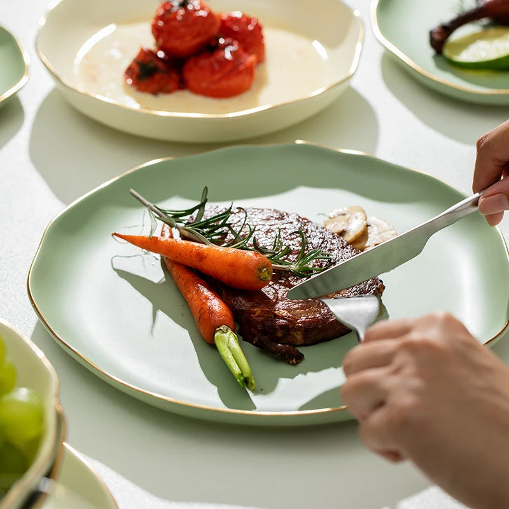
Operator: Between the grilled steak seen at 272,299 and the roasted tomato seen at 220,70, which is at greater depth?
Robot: The roasted tomato.
